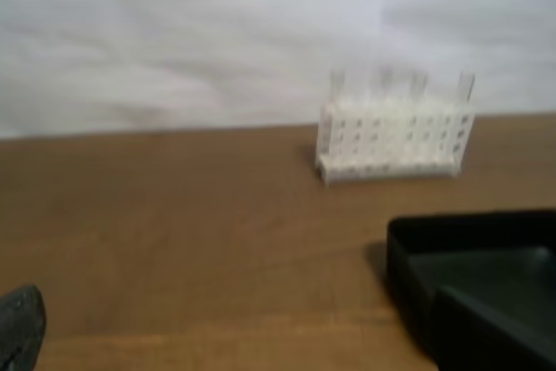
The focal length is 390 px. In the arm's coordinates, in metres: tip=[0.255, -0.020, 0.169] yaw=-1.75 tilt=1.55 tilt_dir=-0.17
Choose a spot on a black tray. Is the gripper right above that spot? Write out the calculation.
Black tray: at (528, 260)
Spot straight below the gripper: below the picture
Offset right in the picture ≈ 0.259 m
Offset up in the picture ≈ 0.230 m
Picture right, in the arm's axes = (cos(yaw), sin(yaw)) = (cos(-1.75), sin(-1.75)) = (-0.178, -0.984)
Picture up, in the arm's axes = (-sin(yaw), cos(yaw)) = (0.984, -0.178)
Move = offset right * picture right + offset up * picture up = 0.259 * (-0.178, -0.984) + 0.230 * (0.984, -0.178) = (0.180, -0.296) m
Target = tip + move = (0.255, -0.020) + (0.180, -0.296) = (0.435, -0.316) m
Distance to move = sqrt(0.180^2 + (-0.296)^2) = 0.346 m
Lined up (within 0.02 m)? 0.346 >= 0.02, so no
